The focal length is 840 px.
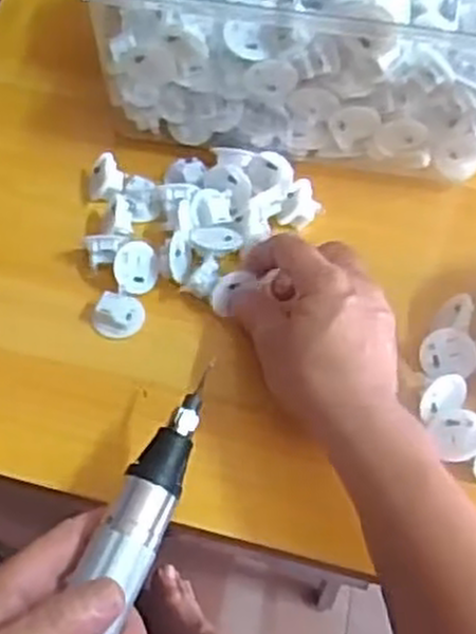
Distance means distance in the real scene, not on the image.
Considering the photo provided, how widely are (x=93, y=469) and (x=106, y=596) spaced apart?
0.117 meters

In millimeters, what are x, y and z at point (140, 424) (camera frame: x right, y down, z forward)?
(-58, 64, 493)

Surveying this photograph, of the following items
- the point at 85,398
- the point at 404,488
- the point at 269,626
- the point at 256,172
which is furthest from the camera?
the point at 269,626

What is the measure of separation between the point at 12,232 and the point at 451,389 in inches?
11.68

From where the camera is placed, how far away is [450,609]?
0.371 metres

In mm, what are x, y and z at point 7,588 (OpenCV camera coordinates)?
(-110, 130, 389)

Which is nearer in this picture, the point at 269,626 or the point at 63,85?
the point at 63,85

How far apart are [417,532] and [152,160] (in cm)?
32.0

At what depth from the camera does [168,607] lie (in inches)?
32.52

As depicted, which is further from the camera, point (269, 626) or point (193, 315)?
point (269, 626)

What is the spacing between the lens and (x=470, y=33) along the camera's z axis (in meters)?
0.548

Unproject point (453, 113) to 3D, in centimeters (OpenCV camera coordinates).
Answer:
(13.3, -12.7, 55.5)

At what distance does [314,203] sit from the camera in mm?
573

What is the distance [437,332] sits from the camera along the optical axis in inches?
21.00

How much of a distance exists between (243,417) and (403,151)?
0.218 m

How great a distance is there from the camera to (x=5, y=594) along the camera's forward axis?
386 mm

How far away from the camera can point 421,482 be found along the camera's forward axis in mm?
398

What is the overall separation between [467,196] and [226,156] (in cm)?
18.1

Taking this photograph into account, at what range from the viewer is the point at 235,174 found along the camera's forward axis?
1.868 feet

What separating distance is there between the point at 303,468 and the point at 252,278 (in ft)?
0.400

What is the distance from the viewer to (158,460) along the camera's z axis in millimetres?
427

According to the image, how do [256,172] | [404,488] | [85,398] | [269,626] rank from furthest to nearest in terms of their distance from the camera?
[269,626], [256,172], [85,398], [404,488]

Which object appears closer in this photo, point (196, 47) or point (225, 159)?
point (196, 47)
